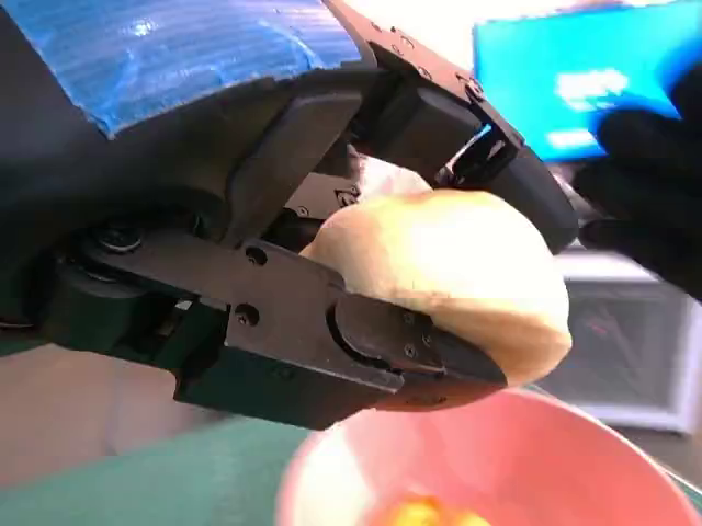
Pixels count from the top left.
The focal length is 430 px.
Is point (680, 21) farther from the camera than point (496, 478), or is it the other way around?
Point (680, 21)
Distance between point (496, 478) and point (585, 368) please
Approximately 1028 mm
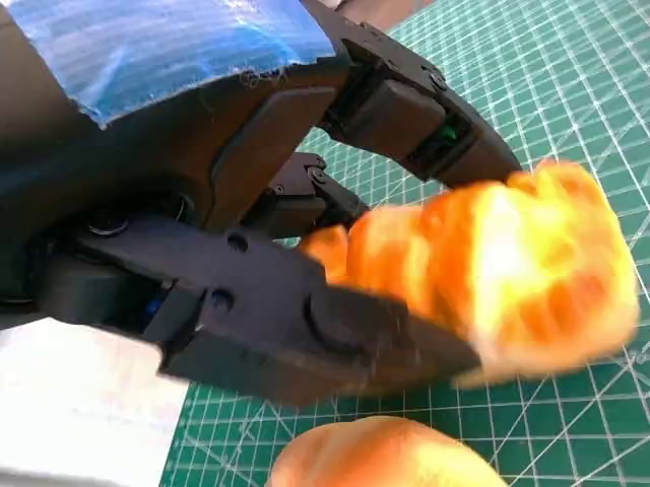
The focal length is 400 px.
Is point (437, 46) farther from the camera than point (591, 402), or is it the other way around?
Point (437, 46)
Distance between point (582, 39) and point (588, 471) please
Approximately 183 mm
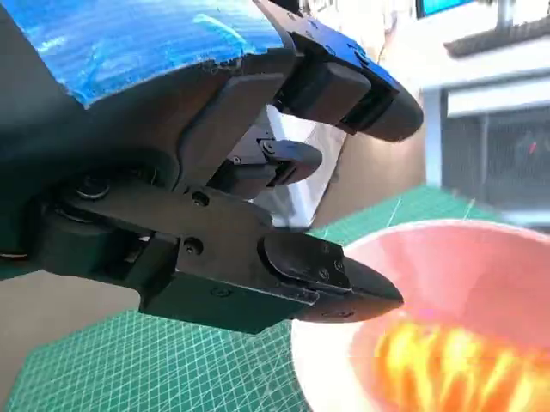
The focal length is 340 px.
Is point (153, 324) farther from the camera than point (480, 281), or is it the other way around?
Point (153, 324)
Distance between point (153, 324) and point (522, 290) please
Approximately 362 mm
